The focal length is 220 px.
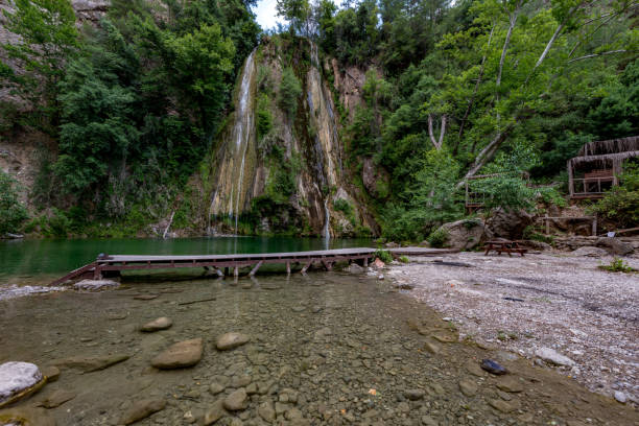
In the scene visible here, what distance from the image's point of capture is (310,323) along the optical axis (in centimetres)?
381

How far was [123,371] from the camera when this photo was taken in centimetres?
257

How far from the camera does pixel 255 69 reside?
923 inches

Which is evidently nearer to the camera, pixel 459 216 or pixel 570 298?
pixel 570 298

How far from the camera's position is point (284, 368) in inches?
103

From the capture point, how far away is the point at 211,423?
6.09 ft

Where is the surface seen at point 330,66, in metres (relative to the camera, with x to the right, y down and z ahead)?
(1.47, -19.63, 29.12)

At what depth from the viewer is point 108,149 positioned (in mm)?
17906

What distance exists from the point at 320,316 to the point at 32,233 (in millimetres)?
23579

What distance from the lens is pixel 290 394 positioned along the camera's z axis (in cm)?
221

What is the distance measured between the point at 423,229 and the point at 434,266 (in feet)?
22.3

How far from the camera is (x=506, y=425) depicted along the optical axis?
1.68 metres

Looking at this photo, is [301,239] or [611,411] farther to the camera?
[301,239]

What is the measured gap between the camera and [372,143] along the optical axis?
2489cm

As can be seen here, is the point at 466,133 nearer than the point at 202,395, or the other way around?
the point at 202,395

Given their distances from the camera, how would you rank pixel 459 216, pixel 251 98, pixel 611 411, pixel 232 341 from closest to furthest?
pixel 611 411 → pixel 232 341 → pixel 459 216 → pixel 251 98

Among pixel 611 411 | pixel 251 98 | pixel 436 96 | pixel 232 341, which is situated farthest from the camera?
pixel 251 98

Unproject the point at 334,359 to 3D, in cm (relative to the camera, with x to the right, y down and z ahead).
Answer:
(19, 185, 275)

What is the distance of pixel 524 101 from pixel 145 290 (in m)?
21.0

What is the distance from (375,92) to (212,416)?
28.6 metres

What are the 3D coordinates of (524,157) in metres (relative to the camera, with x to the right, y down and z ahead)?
(10.58, -2.88, 11.23)

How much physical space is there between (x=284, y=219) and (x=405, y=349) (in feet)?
60.7

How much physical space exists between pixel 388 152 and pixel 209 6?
75.7 ft
